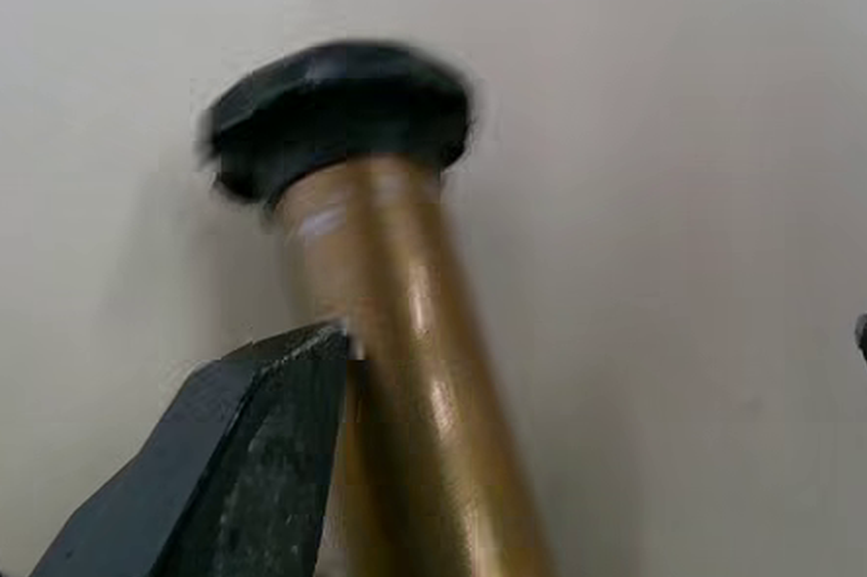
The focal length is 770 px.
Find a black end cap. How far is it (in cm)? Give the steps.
Position in the image: (341, 120)
Edges: (203, 148), (467, 91)
Size in the image = sqrt((467 - 203)^2 + (148 - 91)^2) = 270 px
Actual size: about 4.3 cm
Distance from the camera = focal length * actual size / size in the image = 770 * 4.3 / 270 = 12.3 cm
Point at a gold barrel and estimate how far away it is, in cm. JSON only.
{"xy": [425, 444], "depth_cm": 10.2}
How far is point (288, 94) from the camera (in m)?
0.117
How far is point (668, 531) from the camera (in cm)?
12.7
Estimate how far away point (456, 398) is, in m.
0.105
